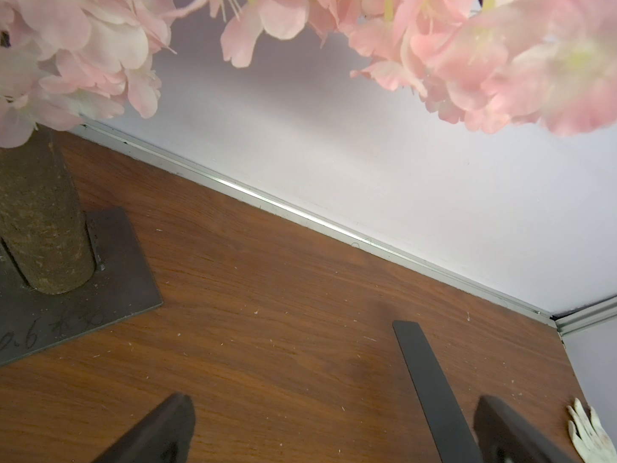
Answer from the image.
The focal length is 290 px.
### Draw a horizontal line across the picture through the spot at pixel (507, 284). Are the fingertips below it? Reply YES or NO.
YES

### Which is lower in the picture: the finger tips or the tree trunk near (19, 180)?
the finger tips

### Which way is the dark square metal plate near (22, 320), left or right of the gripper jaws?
left

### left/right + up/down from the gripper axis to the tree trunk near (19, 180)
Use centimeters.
19.8 cm to the left; 3.4 cm up

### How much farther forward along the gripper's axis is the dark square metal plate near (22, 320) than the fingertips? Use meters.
0.142 m

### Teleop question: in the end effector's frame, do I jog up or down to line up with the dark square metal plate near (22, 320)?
down

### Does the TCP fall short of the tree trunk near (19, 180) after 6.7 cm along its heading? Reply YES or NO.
YES

